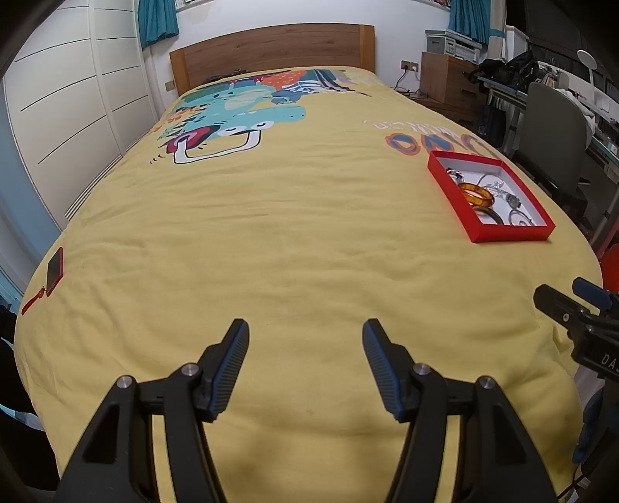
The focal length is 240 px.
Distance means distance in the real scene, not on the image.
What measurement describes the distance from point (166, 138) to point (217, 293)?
0.78 m

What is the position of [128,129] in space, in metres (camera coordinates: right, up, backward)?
(-1.230, 0.908, -1.104)

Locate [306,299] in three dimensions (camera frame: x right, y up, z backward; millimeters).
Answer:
(0, -39, -240)

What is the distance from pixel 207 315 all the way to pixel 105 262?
257mm

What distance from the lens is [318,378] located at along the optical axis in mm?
187

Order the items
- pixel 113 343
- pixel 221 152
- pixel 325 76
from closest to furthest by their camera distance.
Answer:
pixel 113 343, pixel 221 152, pixel 325 76

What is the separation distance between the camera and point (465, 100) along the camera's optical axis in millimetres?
1233

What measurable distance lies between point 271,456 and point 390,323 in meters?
0.16

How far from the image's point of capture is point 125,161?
0.67 meters

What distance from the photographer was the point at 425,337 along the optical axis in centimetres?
19.4

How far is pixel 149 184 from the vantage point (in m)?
0.45

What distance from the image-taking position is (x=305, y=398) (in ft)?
0.58

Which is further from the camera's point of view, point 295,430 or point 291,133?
point 291,133

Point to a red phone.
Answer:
(55, 268)

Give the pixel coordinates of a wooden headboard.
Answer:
(270, 48)

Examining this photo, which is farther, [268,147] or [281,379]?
[268,147]

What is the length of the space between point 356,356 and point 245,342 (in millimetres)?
127

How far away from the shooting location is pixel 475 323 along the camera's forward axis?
7.54 inches

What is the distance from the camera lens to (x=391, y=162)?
15.82 inches
